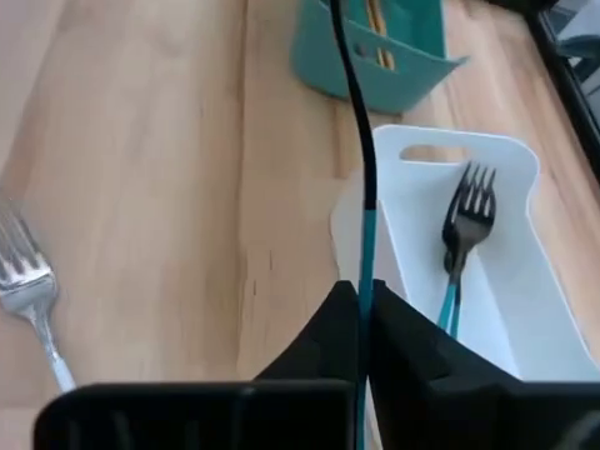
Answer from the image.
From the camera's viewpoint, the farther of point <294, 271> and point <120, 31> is point <120, 31>.
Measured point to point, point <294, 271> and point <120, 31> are 231 mm apart.
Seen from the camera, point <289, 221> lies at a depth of 286 mm.
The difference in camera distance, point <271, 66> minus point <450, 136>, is 98 mm.
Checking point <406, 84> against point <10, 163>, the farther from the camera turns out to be point <406, 84>.
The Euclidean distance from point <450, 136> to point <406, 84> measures 87 mm.
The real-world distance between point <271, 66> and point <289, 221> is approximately 151 mm.
